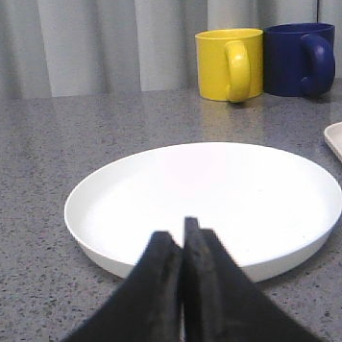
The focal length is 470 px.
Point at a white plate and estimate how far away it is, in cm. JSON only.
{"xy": [204, 189], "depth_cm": 37.0}
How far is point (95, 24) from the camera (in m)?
0.691
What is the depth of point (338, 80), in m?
0.667
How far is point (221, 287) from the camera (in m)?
0.088
